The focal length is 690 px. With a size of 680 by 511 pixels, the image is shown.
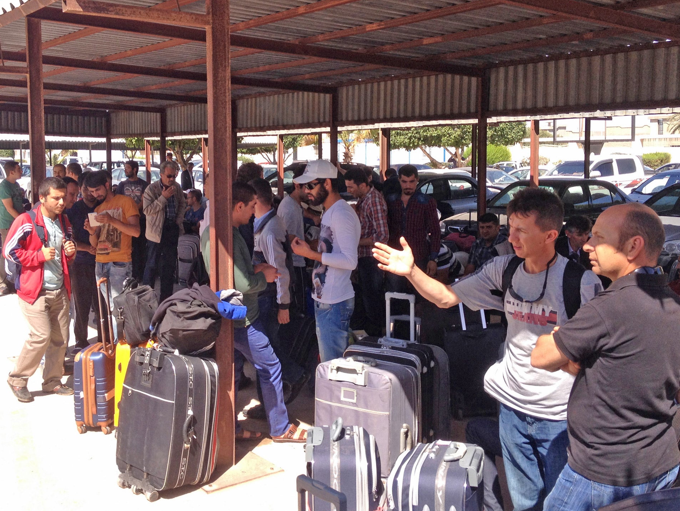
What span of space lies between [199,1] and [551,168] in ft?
74.1

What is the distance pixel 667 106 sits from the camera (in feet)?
29.9

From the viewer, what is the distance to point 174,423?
4112 millimetres

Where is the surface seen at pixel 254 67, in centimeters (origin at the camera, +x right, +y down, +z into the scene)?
(-146, -321, 1178)

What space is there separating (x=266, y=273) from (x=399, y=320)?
1.21 metres

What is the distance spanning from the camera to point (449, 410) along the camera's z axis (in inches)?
178

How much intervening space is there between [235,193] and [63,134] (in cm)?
1946

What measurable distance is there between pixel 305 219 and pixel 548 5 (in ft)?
11.5

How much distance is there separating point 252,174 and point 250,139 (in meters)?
24.6

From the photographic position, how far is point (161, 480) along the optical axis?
13.7ft

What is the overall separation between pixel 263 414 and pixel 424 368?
1.87 m

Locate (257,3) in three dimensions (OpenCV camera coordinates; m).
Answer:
(-0.86, -2.64, 7.21)

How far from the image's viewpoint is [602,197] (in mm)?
13000

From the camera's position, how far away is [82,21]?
22.5 feet

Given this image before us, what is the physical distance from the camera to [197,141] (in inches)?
1758

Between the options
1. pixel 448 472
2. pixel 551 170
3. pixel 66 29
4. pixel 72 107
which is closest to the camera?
pixel 448 472

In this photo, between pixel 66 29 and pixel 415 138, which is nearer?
pixel 66 29

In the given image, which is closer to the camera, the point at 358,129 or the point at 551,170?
the point at 358,129

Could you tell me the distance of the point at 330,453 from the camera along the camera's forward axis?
372 centimetres

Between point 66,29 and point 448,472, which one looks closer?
point 448,472

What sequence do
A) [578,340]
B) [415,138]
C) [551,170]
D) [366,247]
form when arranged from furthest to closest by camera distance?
[415,138] > [551,170] > [366,247] > [578,340]

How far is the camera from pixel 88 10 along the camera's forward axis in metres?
4.59

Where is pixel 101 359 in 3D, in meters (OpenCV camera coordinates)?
(-1.82, 0.80, 5.26)
